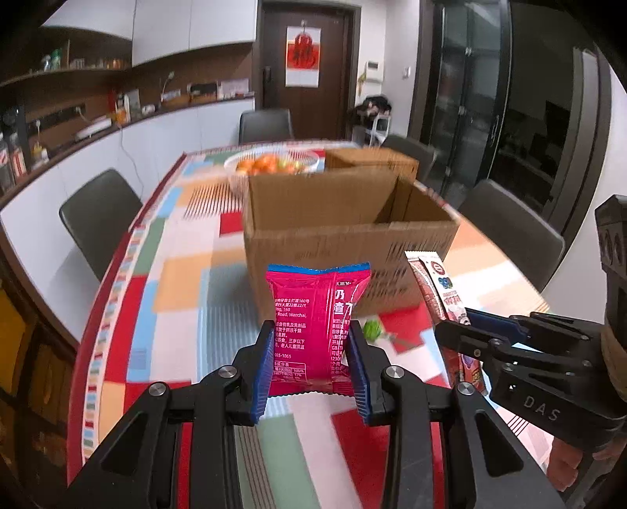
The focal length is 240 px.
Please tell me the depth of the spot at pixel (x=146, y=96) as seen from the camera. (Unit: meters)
approx. 1.368 m
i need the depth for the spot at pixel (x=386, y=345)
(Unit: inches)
approx. 11.3 in
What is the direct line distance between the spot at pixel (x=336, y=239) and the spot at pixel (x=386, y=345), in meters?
approx. 0.164 m
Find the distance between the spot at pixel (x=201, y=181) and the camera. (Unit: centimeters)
approx. 68.1 cm
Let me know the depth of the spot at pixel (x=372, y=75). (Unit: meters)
approx. 1.768 m
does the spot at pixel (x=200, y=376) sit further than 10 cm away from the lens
yes
